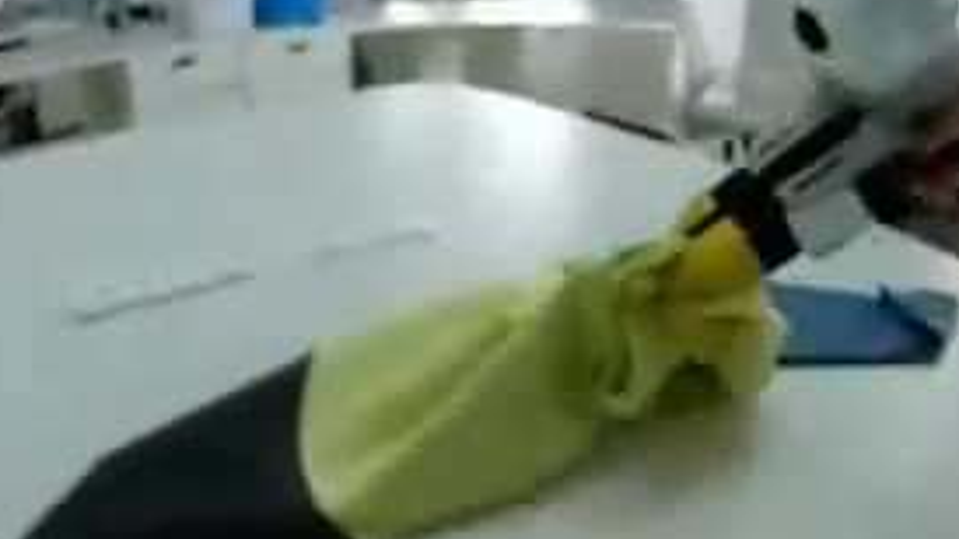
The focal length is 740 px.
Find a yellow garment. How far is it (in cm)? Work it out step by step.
Pixel: (467, 400)
Opposite edges: (301, 466), (760, 294)
Apparent size = √((760 − 301)² + (466 − 294)²) = 490 px
Physical size ≈ 22.7 cm
Distance from the camera = focal length × physical size / apparent size = 740 × 22.7 / 490 = 34.3 cm
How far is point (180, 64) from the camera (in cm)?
208.7
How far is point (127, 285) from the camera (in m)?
0.499
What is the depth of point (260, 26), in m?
2.323
